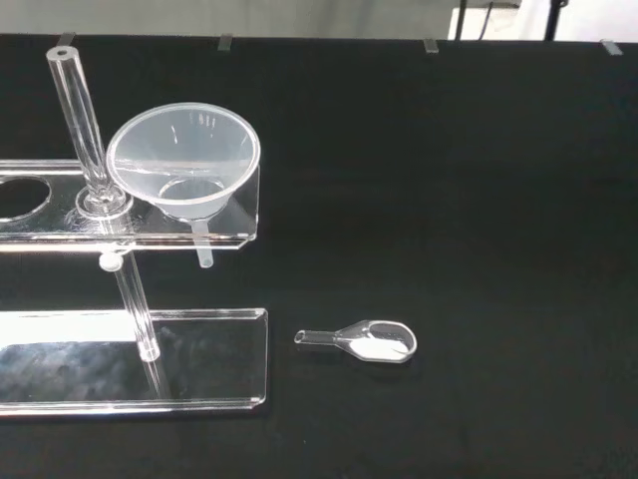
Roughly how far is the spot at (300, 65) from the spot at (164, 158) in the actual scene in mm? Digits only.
525
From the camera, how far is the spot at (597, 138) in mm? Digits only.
784
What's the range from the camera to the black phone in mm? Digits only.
No black phone in this image
